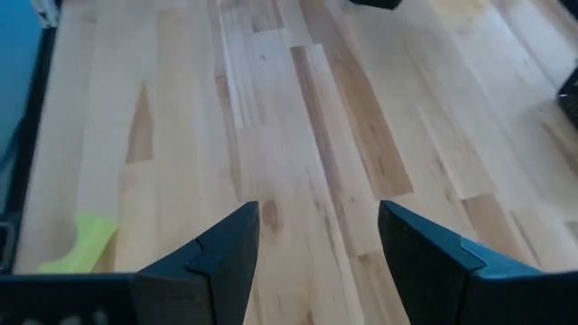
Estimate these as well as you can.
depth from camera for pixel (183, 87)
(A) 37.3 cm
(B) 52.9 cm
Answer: (A)
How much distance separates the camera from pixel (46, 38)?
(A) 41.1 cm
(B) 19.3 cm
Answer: (A)
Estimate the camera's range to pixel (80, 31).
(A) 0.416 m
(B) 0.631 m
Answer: (A)
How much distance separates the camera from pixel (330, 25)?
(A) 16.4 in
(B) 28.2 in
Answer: (A)
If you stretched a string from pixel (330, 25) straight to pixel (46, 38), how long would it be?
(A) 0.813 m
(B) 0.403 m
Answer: (B)
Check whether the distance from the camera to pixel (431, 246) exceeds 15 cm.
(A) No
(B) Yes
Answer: (A)
